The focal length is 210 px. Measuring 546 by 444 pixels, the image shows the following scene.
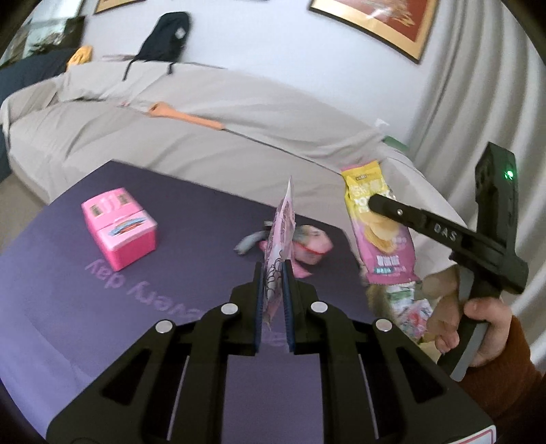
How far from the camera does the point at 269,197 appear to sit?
1.757 ft

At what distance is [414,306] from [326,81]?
1097 millimetres

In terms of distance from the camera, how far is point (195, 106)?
0.856 metres

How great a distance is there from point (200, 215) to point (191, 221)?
2.3 centimetres

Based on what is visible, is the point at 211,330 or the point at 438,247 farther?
the point at 438,247

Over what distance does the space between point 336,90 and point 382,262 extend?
1098 mm

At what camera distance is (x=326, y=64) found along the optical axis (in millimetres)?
878

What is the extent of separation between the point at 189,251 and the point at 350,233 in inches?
17.01

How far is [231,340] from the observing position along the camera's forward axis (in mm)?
61

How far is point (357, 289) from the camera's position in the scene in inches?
12.80

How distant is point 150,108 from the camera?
83.7 centimetres

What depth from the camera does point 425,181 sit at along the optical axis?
0.643 meters

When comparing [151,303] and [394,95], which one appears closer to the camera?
[151,303]

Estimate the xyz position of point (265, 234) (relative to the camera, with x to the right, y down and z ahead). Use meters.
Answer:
(-0.010, 0.026, 0.349)

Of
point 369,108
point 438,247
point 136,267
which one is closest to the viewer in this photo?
point 136,267

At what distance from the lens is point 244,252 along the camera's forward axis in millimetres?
311

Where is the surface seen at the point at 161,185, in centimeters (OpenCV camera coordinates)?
(-22.0, -6.4, 37.6)
